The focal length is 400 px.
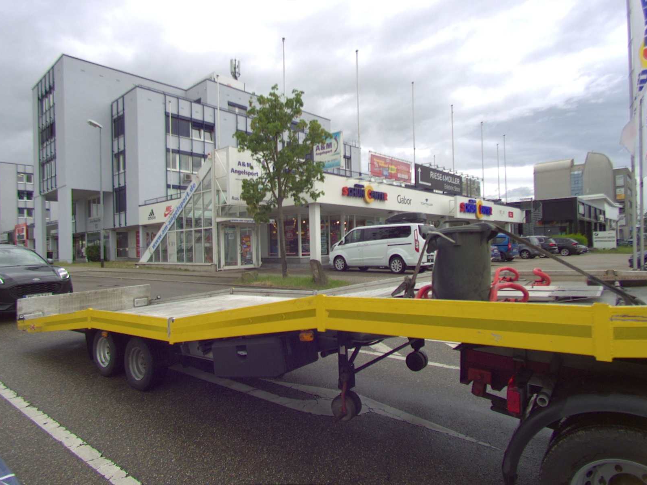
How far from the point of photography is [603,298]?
7.67ft

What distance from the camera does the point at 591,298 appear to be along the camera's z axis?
244cm

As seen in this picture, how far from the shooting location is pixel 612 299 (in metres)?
2.31

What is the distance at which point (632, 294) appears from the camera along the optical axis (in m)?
2.29

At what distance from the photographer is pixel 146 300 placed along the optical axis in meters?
7.23

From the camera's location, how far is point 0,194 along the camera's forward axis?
65.7 metres

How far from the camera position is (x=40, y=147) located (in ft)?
119

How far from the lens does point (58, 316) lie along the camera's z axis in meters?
6.05

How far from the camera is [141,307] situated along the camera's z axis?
23.5 ft
